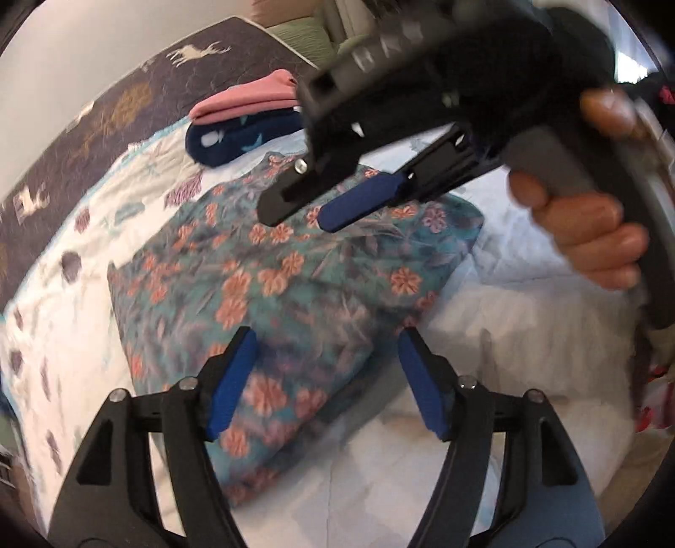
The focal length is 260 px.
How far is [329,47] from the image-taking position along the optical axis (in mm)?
963

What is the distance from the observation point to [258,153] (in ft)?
1.23

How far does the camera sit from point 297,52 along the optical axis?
822 millimetres

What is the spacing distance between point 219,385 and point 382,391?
9.4 cm

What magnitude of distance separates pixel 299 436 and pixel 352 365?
5.6cm

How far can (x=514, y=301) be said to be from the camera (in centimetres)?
14.5

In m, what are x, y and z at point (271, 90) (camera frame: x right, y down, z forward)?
(-0.090, -0.289, 0.345)

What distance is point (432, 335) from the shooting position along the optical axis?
5.75 inches

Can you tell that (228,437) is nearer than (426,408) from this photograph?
No

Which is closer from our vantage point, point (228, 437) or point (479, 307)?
point (228, 437)

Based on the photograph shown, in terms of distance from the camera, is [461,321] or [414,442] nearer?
[414,442]

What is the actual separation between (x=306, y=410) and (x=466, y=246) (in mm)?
154

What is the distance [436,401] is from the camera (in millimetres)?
72

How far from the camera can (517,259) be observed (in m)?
0.17

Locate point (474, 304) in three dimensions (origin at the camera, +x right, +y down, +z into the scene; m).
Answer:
(0.098, 0.025, 0.150)

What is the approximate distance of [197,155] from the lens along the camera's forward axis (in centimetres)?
34.5

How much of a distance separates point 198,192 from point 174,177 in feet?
1.19

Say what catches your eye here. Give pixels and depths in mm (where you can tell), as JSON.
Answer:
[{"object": "folded pink garment", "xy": [249, 98], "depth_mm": 322}, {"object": "white printed bedspread", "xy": [68, 320]}]
